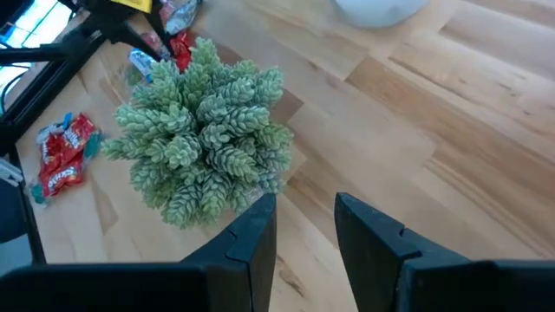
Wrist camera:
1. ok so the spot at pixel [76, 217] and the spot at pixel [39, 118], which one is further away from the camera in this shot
The more distant is the spot at pixel [39, 118].
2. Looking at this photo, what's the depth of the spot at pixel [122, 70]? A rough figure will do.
Close to 486 mm.
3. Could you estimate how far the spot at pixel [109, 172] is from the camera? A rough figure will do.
Around 411 mm.
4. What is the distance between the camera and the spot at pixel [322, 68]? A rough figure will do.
The depth is 321 mm.
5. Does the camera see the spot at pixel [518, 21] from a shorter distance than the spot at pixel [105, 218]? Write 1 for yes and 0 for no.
1
